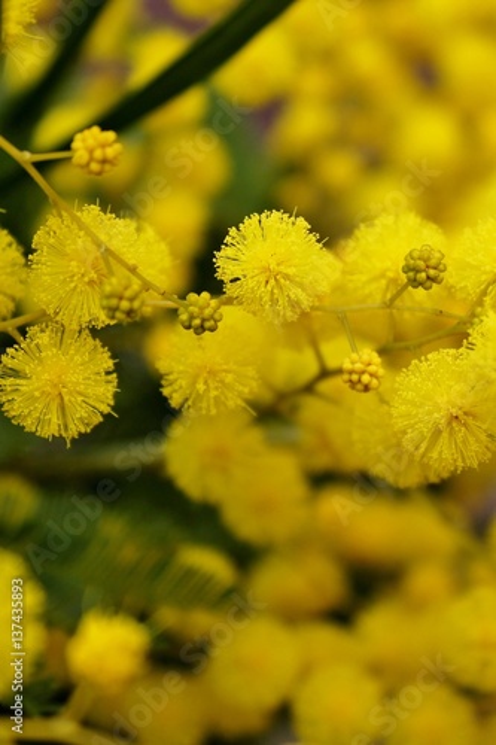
camera-to-green stem at column 388, row 307 distance ... 16.4 centimeters
sensor-to-green bud cluster at column 423, row 267 distance ... 15.6 centimeters
the fluffy yellow flower ball at column 87, row 265 depth estimate ... 15.6 centimeters
camera depth of the surface at column 463, row 622 ... 21.5 centimeters
the fluffy yellow flower ball at column 87, row 265 → the surface at column 452, row 578 length ... 10.6 centimeters
the surface at column 411, row 517 range from camera ... 24.5 centimeters
